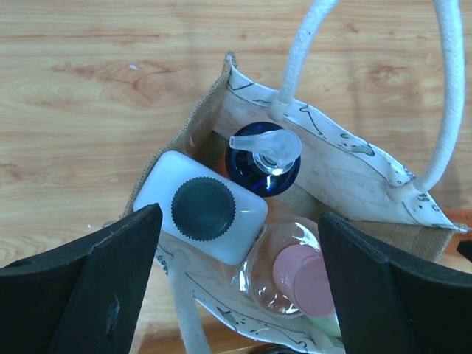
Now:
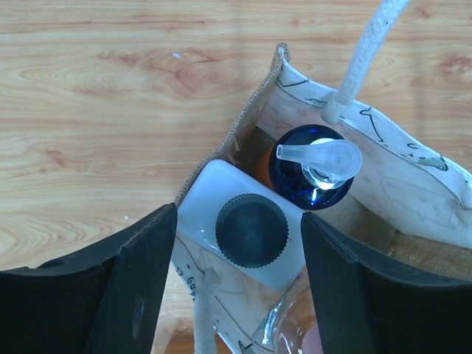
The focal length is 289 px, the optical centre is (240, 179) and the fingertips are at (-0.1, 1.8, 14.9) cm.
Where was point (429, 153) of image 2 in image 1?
[358, 141]
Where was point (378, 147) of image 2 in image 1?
[319, 141]
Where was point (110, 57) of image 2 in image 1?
[66, 69]
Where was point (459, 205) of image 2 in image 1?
[388, 185]
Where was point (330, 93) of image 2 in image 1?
[273, 93]
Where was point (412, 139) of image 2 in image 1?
[344, 130]
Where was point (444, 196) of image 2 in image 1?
[376, 179]
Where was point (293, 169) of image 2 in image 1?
[247, 162]
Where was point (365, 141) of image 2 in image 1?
[308, 136]
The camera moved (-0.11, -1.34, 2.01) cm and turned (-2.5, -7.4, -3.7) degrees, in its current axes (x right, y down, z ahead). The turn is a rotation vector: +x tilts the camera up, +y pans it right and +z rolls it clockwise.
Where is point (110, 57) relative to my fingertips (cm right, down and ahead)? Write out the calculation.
Match in image 1: (66, 69)
Lens distortion: small
Without the rotation = (66, 69) rotated by (2.5, 7.4, 3.7) degrees = (118, 53)
Shift in x = 118 - 110 = 8 px, too small to triangulate
Depth by eye: about 31.0 cm
Right of the camera: about -14.1 cm
Down from the camera: about -13.3 cm
From the fingertips = (right, down, depth) - fingertips = (-14.1, -13.3, 31.0) - (-0.1, 1.8, 14.9) = (-14.0, -15.1, 16.1) cm
Between the fingers? no
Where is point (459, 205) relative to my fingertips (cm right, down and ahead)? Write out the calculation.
Match in image 1: (388, 185)
Lens distortion: small, but there's too little parallax to triangulate reliably
Depth by eye: about 18.5 cm
Right of the camera: about 14.3 cm
Down from the camera: about 1.7 cm
From the fingertips = (right, down, depth) - fingertips = (14.3, 1.7, 18.5) - (-0.1, 1.8, 14.9) = (14.4, -0.1, 3.6) cm
Between the fingers? no
